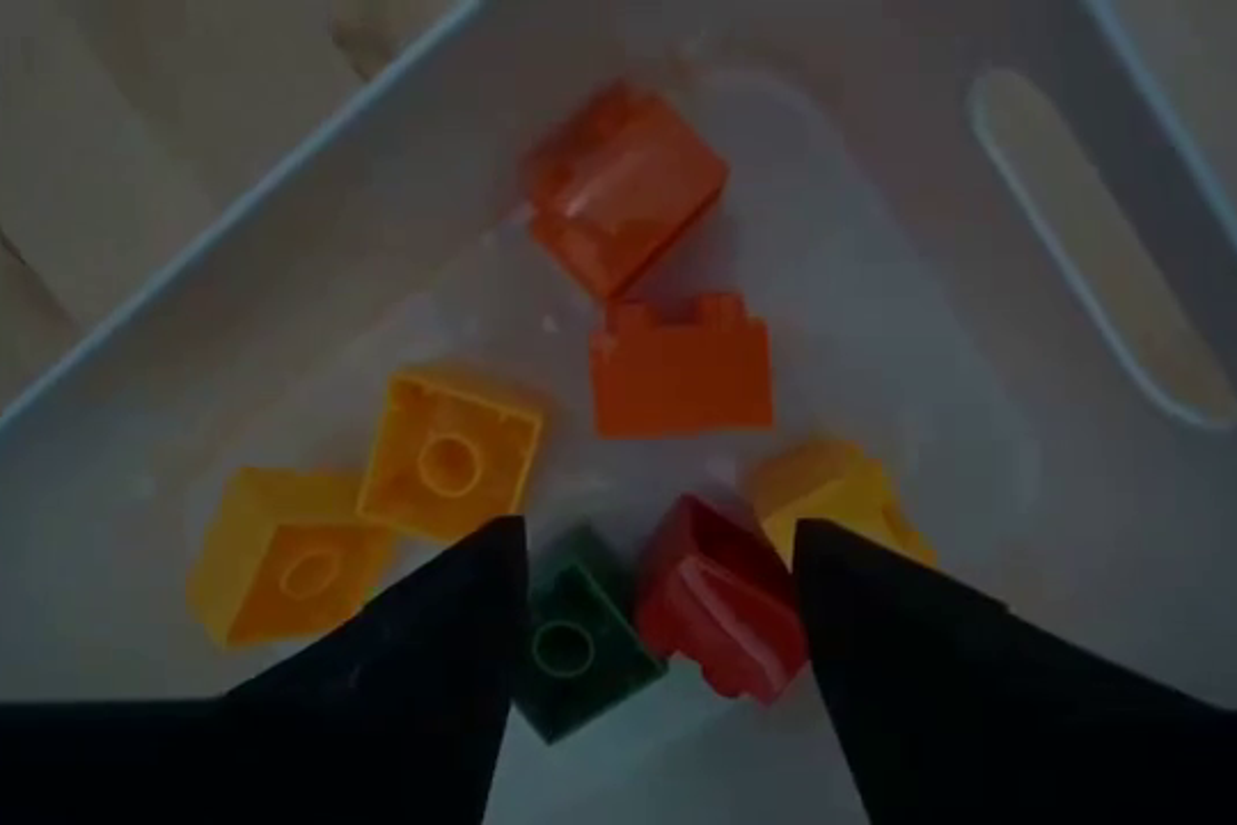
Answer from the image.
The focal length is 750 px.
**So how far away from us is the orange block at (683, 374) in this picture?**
0.137 metres

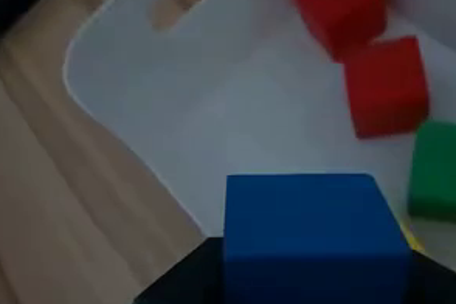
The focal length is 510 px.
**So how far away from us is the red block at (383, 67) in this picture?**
0.195 metres

